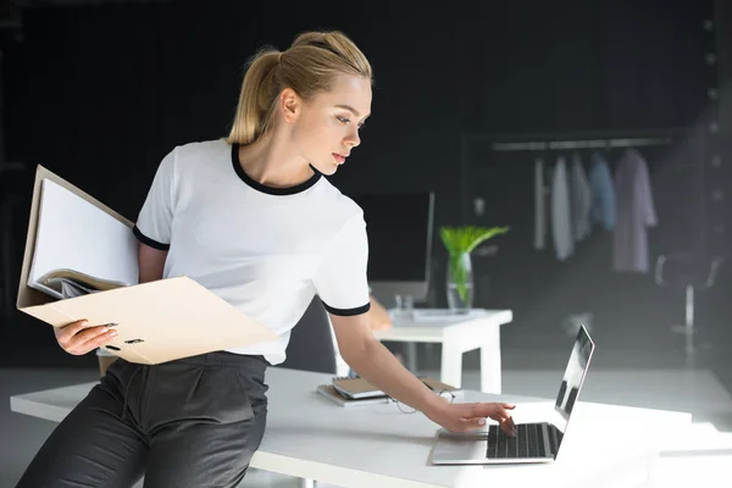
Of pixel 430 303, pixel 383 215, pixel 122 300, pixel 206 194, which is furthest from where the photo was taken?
pixel 430 303

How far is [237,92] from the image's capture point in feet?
24.7

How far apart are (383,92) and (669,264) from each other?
267 centimetres

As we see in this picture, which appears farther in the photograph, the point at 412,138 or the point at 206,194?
the point at 412,138

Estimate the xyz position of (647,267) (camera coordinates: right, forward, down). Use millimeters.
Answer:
(2270, 7293, 192)

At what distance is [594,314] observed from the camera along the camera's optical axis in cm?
754

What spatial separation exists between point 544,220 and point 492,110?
1018 mm

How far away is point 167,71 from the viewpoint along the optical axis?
301 inches

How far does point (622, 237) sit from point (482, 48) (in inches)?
76.3

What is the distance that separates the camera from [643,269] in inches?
286

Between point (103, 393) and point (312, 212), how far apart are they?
0.51m

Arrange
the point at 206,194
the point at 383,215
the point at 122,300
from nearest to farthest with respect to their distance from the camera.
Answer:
1. the point at 122,300
2. the point at 206,194
3. the point at 383,215

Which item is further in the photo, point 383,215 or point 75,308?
point 383,215

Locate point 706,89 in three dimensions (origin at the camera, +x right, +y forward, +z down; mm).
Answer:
(2776, 7355, -1257)

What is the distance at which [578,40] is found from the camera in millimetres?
7465

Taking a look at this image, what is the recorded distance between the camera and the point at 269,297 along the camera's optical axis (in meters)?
1.72

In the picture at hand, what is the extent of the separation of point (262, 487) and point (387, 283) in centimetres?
85

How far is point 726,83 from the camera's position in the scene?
7004 millimetres

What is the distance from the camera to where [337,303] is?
1744 mm

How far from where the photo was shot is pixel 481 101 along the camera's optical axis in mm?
7562

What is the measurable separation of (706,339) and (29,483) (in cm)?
656

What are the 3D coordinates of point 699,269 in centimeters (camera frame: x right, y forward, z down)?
(253, 684, 19)
